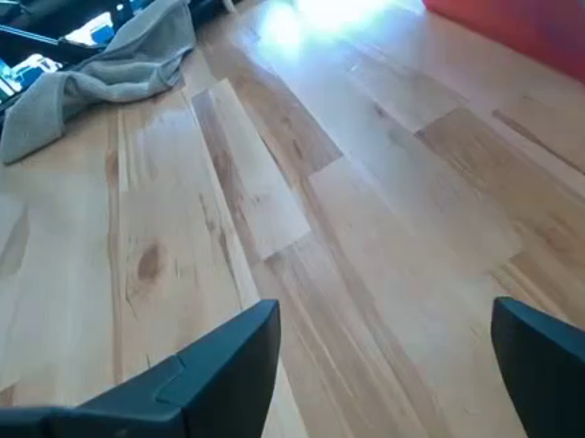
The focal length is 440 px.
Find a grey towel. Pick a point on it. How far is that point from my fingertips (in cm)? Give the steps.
Where the fingertips would meet: at (390, 316), depth: about 10.9 cm
Grey towel: at (131, 71), depth: about 53.0 cm
Ahead = object depth - fingertip depth = 53.0 - 10.9 = 42.1 cm
Right of the fingertips: about -27.7 cm
Down from the fingertips: about -22.9 cm
Distance = sqrt(ahead^2 + right^2 + down^2) = sqrt(42.1^2 + (-27.7)^2 + (-22.9)^2) = 55.4 cm
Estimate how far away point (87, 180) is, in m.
0.421
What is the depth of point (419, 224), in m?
0.234
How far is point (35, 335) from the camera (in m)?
0.293
